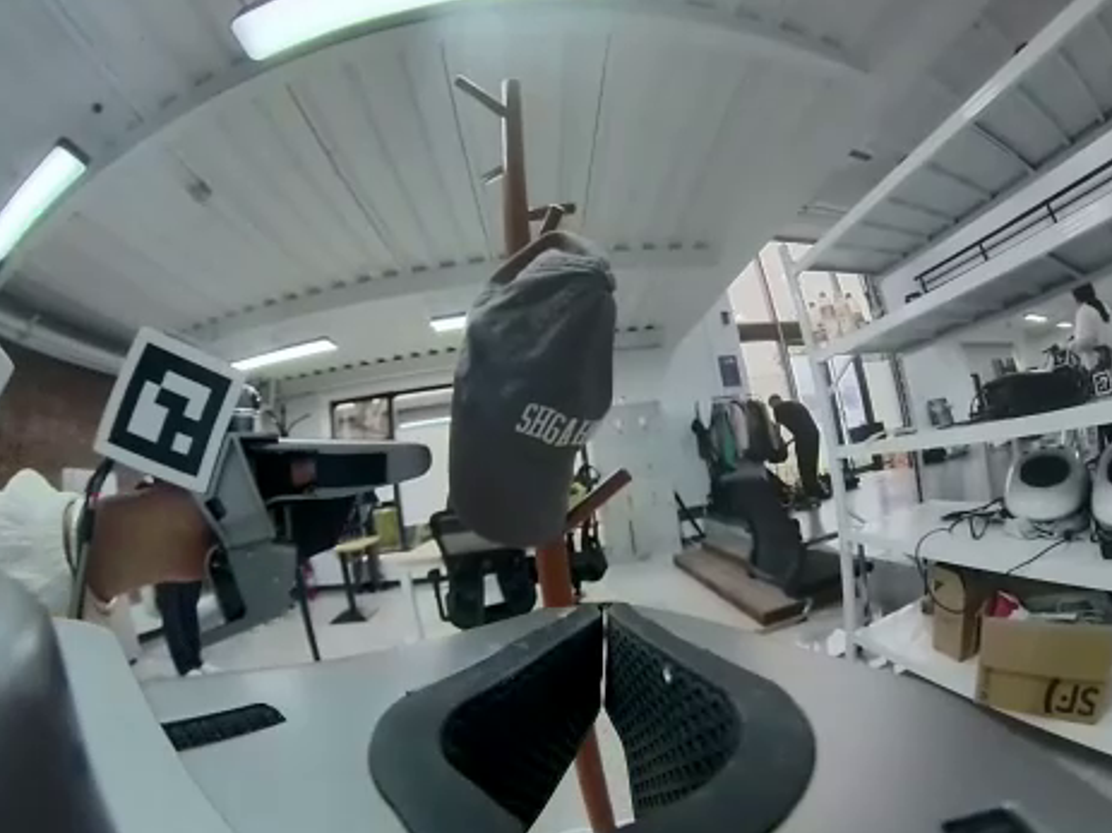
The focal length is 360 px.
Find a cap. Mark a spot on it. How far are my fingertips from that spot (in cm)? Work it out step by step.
Where the fingertips would meet: pixel (578, 602), depth ≈ 10.7 cm
Cap: pixel (534, 363), depth ≈ 24.8 cm
Forward = object depth − fingertip depth = 24.8 − 10.7 = 14.1 cm
Right of the fingertips ≈ -4.0 cm
Down from the fingertips ≈ -10.2 cm
Distance = √(forward² + right² + down²) = √(14.1² + (-4.0)² + (-10.2)²) = 17.9 cm
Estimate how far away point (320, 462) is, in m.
0.18
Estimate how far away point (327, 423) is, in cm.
405.8
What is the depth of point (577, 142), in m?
1.66
